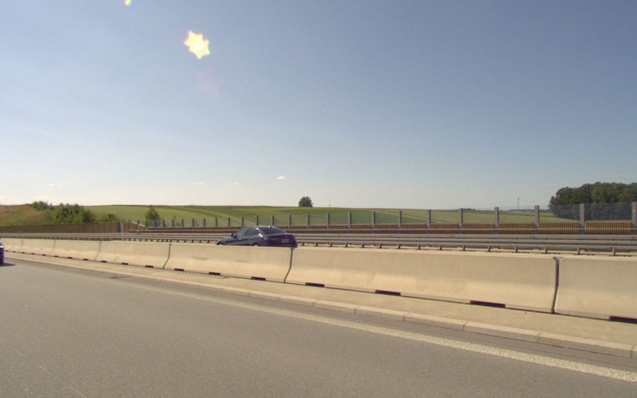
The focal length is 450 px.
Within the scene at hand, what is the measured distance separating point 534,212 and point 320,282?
14.9 metres

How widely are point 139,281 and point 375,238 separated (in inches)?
637

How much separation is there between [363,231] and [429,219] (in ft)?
16.0

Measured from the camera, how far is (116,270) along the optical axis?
1700cm

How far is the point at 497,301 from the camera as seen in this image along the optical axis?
686 cm

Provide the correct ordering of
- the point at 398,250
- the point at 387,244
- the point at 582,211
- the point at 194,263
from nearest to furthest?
1. the point at 194,263
2. the point at 582,211
3. the point at 398,250
4. the point at 387,244

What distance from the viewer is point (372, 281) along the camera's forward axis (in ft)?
28.8

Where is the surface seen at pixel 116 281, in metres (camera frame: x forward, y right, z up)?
(14.51, -6.33, -2.54)

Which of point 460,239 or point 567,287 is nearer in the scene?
point 567,287

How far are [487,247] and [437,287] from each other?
14.2 meters

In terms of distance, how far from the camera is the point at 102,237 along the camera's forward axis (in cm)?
5894

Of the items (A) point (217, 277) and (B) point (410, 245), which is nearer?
(A) point (217, 277)

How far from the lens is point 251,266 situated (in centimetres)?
1164

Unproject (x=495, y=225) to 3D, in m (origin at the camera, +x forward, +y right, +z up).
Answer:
(21.87, 8.93, -1.30)

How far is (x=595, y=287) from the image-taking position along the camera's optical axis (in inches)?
235

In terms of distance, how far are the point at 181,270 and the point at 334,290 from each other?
21.4ft

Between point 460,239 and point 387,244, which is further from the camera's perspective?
point 387,244

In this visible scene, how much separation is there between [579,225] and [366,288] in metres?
15.2

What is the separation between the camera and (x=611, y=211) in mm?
18338

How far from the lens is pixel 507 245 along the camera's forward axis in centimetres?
2131

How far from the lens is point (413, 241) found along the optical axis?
2391cm

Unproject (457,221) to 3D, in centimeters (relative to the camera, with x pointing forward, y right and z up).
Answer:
(2323, 738, -117)

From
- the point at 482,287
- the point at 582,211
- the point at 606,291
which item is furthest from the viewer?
the point at 582,211
